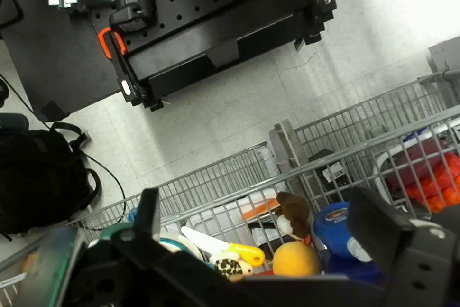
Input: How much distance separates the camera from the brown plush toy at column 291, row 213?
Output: Somewhere near 47.1cm.
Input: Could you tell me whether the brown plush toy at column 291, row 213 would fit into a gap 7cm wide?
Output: yes
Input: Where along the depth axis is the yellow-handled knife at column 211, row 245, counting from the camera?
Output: Looks like 52.1cm.
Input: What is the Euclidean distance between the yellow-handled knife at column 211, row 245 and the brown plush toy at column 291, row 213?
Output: Roughly 12.9cm.
